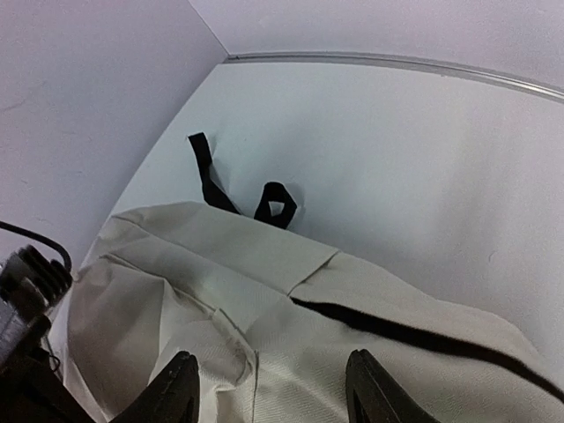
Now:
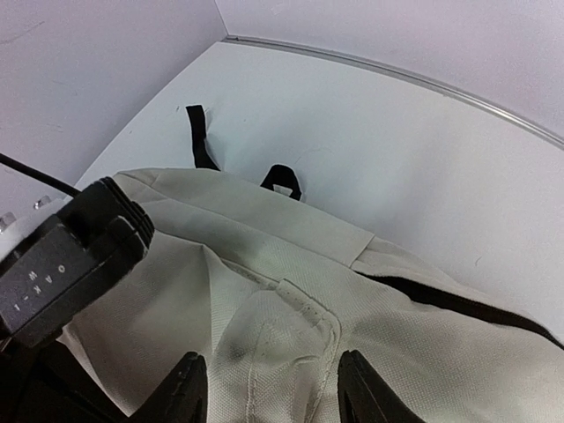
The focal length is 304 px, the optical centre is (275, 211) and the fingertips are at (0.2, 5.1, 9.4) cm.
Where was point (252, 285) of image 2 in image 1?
[196, 315]
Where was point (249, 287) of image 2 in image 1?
[185, 318]
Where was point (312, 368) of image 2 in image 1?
[234, 395]
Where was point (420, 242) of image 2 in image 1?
[423, 242]
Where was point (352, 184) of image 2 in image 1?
[350, 189]
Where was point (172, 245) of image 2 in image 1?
[142, 281]
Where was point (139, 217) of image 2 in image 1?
[50, 273]
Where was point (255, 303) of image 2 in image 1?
[184, 334]
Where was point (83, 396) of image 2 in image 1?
[60, 409]
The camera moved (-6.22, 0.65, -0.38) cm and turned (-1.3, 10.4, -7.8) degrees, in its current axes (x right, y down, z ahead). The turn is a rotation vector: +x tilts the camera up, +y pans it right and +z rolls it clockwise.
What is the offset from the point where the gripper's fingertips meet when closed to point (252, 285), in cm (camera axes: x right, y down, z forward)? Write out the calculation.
Match in image 1: (196, 315)
Lens distortion: small
Without the rotation = (196, 315) rotated by (1.3, -10.4, 7.8) degrees = (120, 298)
Parallax in x = 120 - 252 = -132 px
Pixels from centre = 120 - 275 = -155 px
Depth = (focal length * move right - pixels from centre * move ahead) / parallax = (304 * (-6.22) - (-155) * (-0.38)) / (-132) = (-1890.88 - 58.9) / (-132) = -1949.78 / (-132) = 14.8 cm
Right of the camera = (x - centre x) * depth / focal length = (252 - 275) * 14.8 / 304 = -1.1 cm
Down from the camera = (y - centre y) * depth / focal length = (285 - 211) * 14.8 / 304 = 3.6 cm
From the fingertips = (right, down, depth) - fingertips = (-1.1, 3.6, 14.8) - (0.2, 5.1, 9.4) = (-1.3, -1.5, 5.4) cm
If I closed now, would that point be between the fingertips? no
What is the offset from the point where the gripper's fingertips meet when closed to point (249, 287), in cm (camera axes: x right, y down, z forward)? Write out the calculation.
Match in image 1: (185, 318)
Lens distortion: small
Without the rotation = (185, 318) rotated by (1.3, -10.4, 7.8) degrees = (107, 300)
Parallax in x = 107 - 249 = -142 px
Pixels from centre = 107 - 275 = -168 px
Depth = (focal length * move right - pixels from centre * move ahead) / parallax = (304 * (-6.22) - (-168) * (-0.38)) / (-142) = (-1890.88 - 63.84) / (-142) = -1954.72 / (-142) = 13.8 cm
Right of the camera = (x - centre x) * depth / focal length = (249 - 275) * 13.8 / 304 = -1.2 cm
Down from the camera = (y - centre y) * depth / focal length = (287 - 211) * 13.8 / 304 = 3.4 cm
From the fingertips = (right, down, depth) - fingertips = (-1.2, 3.4, 13.8) - (0.2, 5.1, 9.4) = (-1.4, -1.7, 4.4) cm
If I closed now, would that point be between the fingertips? no
